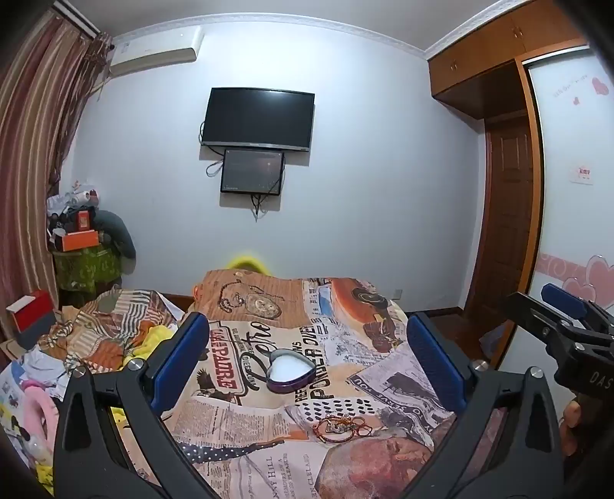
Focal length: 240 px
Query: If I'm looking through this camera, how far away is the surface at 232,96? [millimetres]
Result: 1306
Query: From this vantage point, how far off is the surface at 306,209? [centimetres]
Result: 162.6
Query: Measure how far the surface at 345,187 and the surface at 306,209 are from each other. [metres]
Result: 0.326
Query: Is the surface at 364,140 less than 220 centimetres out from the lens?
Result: yes
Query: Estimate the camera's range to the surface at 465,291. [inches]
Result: 78.4
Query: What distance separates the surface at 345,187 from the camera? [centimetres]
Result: 164.1
